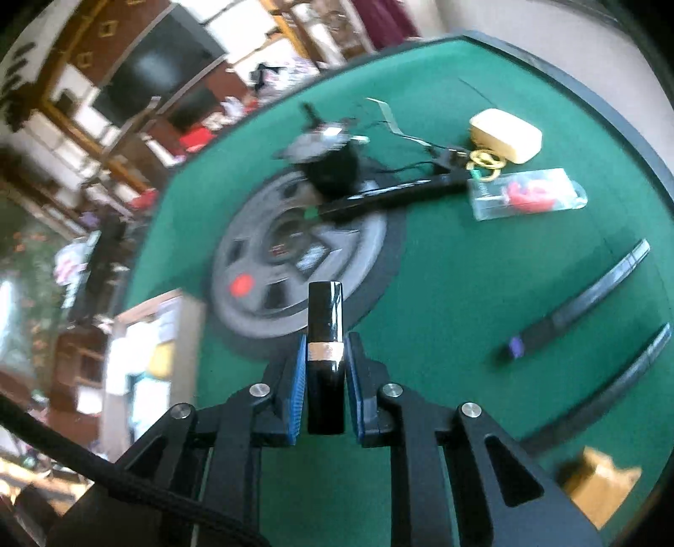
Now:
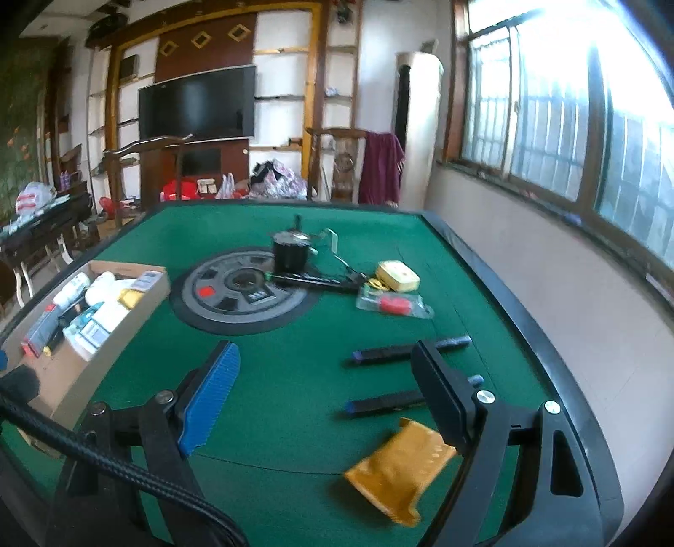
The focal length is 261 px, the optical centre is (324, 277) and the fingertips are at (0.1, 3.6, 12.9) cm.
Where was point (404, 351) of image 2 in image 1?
[579, 310]
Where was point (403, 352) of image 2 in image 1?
[579, 311]
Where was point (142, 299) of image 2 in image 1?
[175, 353]
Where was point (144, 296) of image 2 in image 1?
[176, 346]
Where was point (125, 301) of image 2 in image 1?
[157, 371]
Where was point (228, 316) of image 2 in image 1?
[283, 320]
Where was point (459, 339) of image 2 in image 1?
[638, 253]
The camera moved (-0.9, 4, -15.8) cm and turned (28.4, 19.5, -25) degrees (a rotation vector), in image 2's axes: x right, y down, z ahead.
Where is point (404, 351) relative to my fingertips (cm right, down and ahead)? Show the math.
In image 1: (579, 310)
Lens distortion: too large to triangulate
Depth ≈ 25.9 cm
Right of the camera ≈ 8.5 cm
Down from the camera ≈ 7.9 cm
From the fingertips = (right, down, depth) − fingertips = (8.5, 7.9, 25.9) − (0.1, 3.6, 12.9) = (8.4, 4.3, 13.0) cm
Would the fingertips close on that exact spot? no
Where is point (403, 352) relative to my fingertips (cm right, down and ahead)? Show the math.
In image 1: (579, 311)
Lens distortion: too large to triangulate
Depth ≈ 25.8 cm
Right of the camera ≈ 8.4 cm
Down from the camera ≈ 7.9 cm
From the fingertips = (right, down, depth) − fingertips = (8.4, 7.9, 25.8) − (0.1, 3.6, 12.9) = (8.3, 4.3, 12.9) cm
Would the fingertips close on that exact spot? no
